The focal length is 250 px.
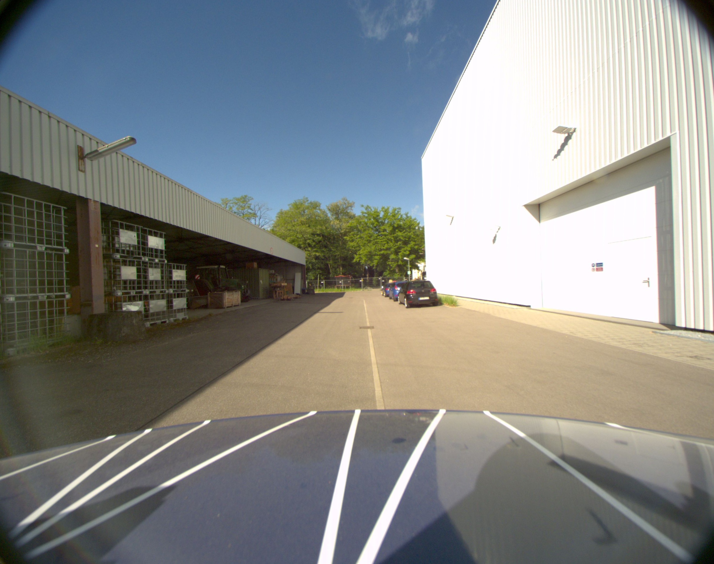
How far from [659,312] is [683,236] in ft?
7.06

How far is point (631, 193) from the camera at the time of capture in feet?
22.8

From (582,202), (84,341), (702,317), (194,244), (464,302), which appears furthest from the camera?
(194,244)

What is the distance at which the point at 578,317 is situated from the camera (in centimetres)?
866

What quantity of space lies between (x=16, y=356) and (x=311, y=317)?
815 centimetres

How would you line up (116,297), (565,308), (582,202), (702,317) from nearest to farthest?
(702,317) < (116,297) < (582,202) < (565,308)

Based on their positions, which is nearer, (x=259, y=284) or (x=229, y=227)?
(x=229, y=227)

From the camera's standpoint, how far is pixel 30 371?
4875 mm

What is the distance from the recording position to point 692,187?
17.0ft

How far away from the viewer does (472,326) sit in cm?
836

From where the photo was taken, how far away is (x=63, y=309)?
7.48 m

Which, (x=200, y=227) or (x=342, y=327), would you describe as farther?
(x=200, y=227)

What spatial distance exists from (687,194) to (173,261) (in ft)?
117

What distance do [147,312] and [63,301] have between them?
236 cm

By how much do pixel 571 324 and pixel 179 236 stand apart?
22.2 m

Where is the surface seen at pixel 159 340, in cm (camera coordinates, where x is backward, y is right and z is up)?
(-742, -588, -164)

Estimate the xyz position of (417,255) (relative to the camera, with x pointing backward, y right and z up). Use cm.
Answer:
(-4476, 1055, 527)

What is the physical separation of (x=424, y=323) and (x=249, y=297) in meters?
15.4

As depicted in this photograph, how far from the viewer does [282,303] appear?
19827 mm

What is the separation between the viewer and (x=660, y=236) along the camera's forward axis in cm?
631

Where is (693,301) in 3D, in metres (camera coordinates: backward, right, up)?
(-5.23, 6.99, -0.35)

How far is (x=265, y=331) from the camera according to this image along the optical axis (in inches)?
338
